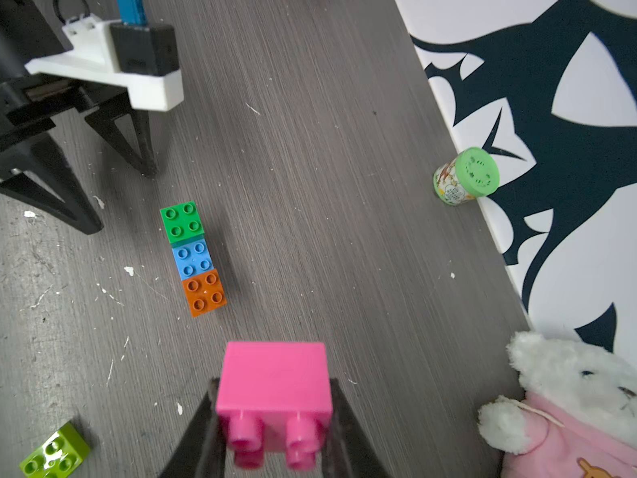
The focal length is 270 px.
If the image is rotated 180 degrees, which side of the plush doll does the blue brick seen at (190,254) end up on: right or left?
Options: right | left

right

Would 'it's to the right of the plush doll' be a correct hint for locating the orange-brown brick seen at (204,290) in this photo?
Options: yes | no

no

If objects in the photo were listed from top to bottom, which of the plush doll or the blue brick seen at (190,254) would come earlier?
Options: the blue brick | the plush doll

the blue brick

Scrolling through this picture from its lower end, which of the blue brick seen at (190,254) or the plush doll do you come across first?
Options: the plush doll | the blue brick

the plush doll

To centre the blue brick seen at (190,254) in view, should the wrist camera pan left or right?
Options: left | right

left

